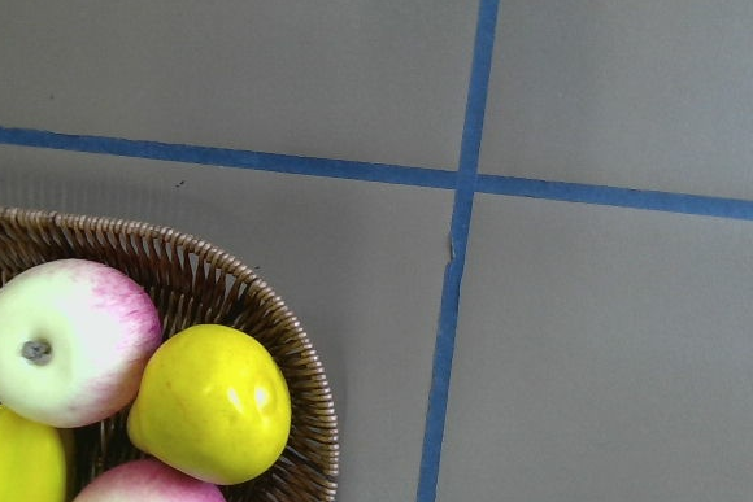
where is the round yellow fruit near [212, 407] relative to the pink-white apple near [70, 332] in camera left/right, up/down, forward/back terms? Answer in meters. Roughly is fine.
0.06 metres to the right / 0.03 metres down / 0.01 metres back
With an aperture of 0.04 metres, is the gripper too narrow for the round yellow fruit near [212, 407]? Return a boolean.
True
